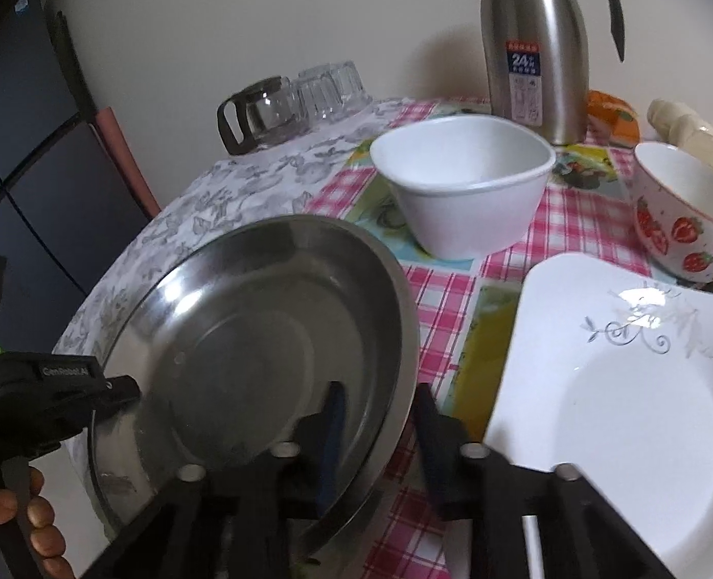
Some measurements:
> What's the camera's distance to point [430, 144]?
21.1 cm
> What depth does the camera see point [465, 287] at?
17.3 cm
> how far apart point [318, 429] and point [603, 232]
22.1 cm
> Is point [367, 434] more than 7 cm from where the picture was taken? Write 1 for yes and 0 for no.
1
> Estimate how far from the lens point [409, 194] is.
15.3 cm
